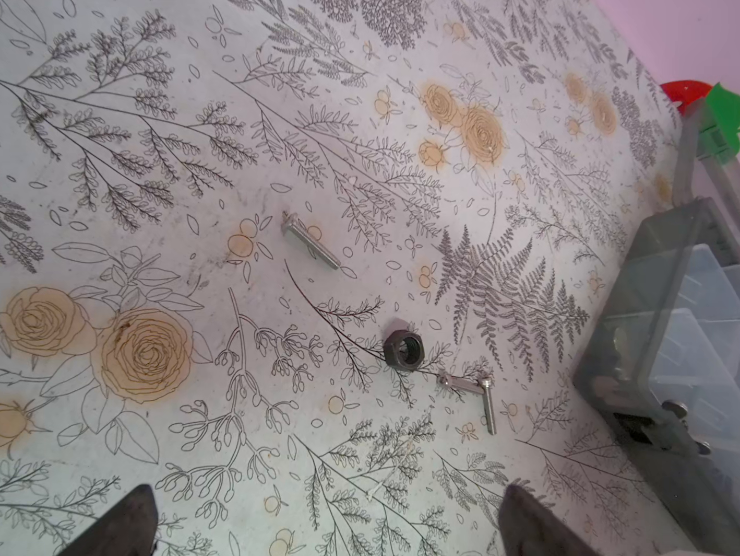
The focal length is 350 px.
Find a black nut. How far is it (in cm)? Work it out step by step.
Position in the image: (402, 347)
Edge pixels: (383, 350), (424, 350)
Apparent size = 424 - 383 = 41 px
Real size: about 2.4 cm
Depth = focal length * real size / apparent size = 350 * 2.4 / 41 = 20.5 cm
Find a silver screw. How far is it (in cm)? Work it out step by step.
Position in the image: (294, 226)
Edge pixels: (284, 217), (328, 265)
Apparent size = sqrt((328 - 284)^2 + (265 - 217)^2) = 65 px
Real size: about 3.4 cm
Depth = focal length * real size / apparent size = 350 * 3.4 / 65 = 18.3 cm
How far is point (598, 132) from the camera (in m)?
0.325
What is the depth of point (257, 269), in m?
0.183
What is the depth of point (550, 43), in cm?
31.2
